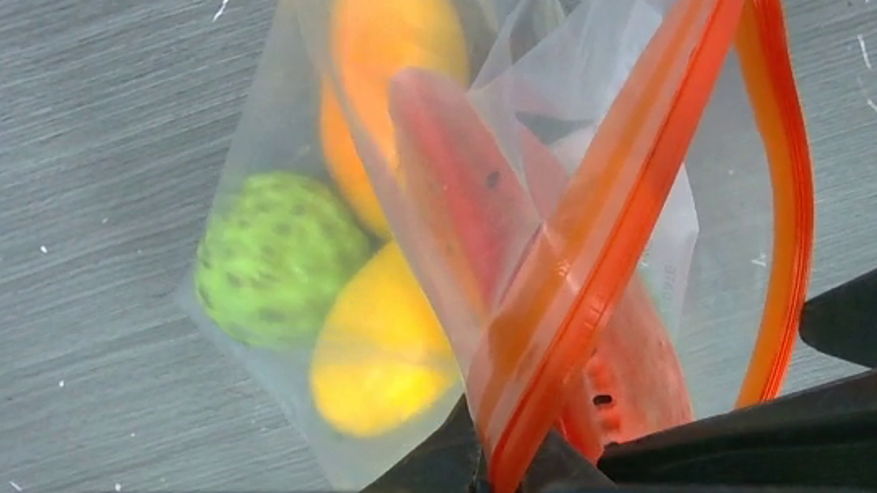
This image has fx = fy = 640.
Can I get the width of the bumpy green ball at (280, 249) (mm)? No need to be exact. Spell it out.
Seventy-two millimetres.

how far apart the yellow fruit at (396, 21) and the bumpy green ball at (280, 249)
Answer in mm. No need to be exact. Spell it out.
One hundred twenty-five millimetres.

